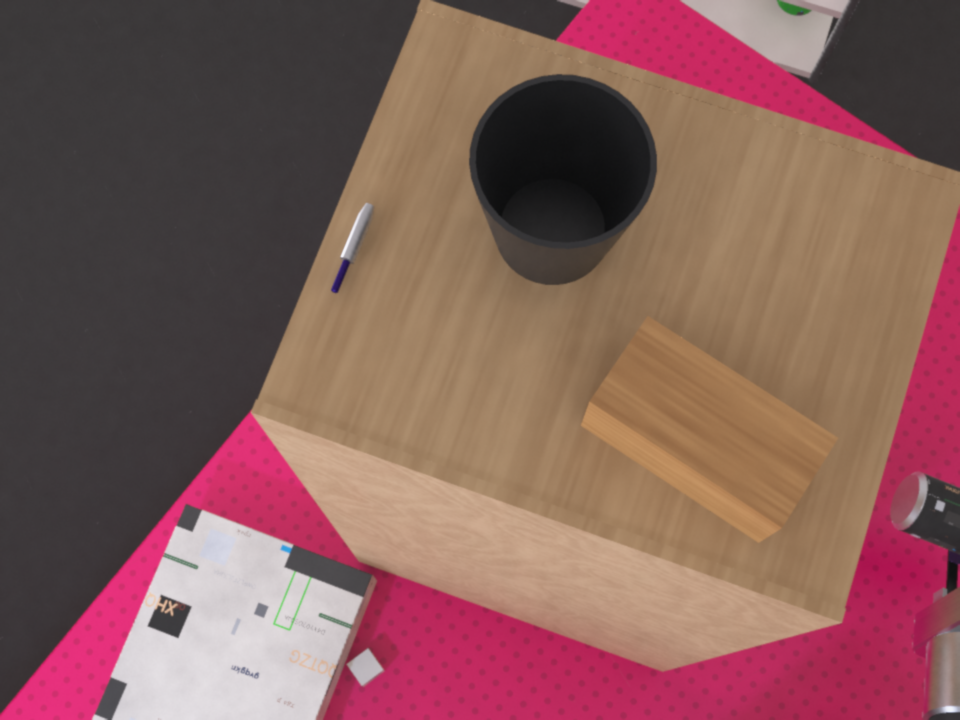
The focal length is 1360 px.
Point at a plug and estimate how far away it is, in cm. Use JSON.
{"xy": [354, 243], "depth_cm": 69.0}
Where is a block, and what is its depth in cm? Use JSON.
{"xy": [707, 431], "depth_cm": 62.0}
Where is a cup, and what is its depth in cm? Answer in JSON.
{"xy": [561, 174], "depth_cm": 69.9}
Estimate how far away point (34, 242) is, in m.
2.088
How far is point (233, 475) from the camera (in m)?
1.319
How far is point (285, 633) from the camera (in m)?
1.223
